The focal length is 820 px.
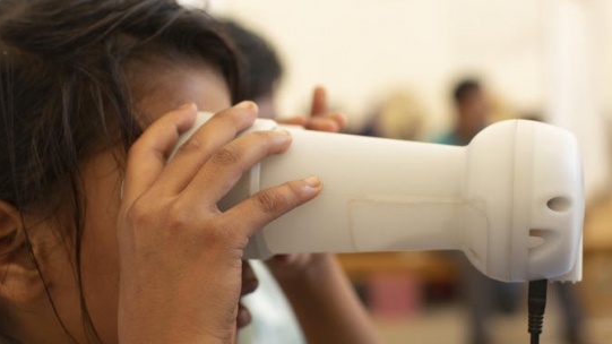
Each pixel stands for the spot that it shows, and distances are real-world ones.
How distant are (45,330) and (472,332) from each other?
2691mm

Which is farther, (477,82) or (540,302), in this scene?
(477,82)

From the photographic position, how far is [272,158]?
56 centimetres

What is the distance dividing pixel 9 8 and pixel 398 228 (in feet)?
1.21

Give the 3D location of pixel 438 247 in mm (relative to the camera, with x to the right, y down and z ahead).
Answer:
(85, 48, 528)

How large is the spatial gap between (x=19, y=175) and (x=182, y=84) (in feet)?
0.47

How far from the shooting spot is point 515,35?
5.29 meters

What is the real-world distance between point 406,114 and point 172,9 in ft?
14.7

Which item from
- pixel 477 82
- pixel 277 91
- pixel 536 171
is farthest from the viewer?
pixel 477 82

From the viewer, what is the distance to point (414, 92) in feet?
17.7

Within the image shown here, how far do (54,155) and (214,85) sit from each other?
0.15 metres

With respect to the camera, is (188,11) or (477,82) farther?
(477,82)

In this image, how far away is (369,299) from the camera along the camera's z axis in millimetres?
4219

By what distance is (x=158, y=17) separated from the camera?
0.67 m

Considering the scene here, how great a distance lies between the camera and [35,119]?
0.61 m

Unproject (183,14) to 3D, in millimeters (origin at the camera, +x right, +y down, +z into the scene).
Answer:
(-101, -130, 678)

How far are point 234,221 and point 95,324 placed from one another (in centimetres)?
18

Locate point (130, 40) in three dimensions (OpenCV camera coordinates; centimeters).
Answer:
(-14, -10, 65)

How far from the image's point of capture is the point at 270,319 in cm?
125

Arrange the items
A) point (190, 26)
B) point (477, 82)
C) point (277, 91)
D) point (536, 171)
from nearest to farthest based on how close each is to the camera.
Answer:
1. point (536, 171)
2. point (190, 26)
3. point (277, 91)
4. point (477, 82)

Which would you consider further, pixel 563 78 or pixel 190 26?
pixel 563 78

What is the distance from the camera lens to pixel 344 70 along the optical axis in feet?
18.2

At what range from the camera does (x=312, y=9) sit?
561 centimetres
